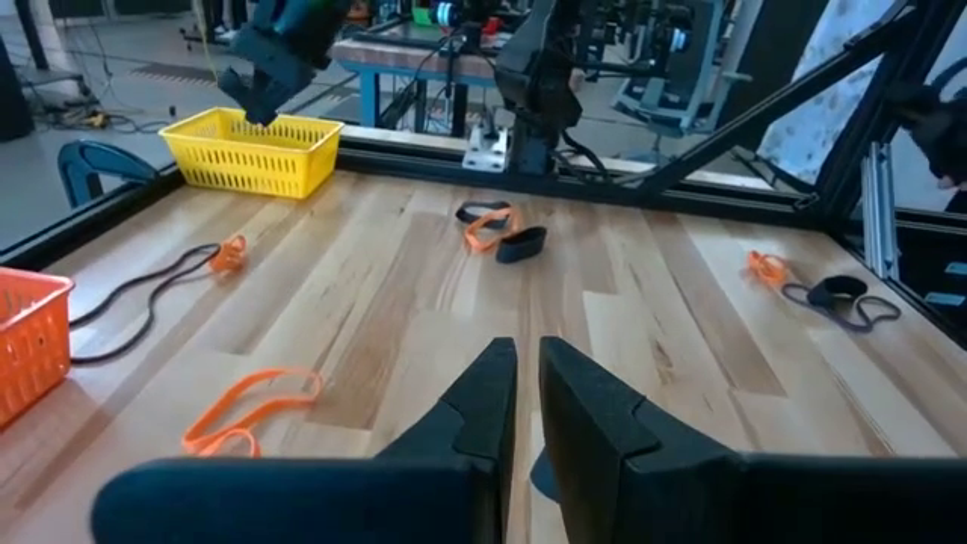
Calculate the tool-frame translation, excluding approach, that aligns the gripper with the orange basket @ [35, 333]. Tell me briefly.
Move 9.4 inches left and 2.2 inches down.

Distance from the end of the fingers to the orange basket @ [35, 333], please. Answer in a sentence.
The orange basket is located 10.8 inches from the end effector's fingertips.

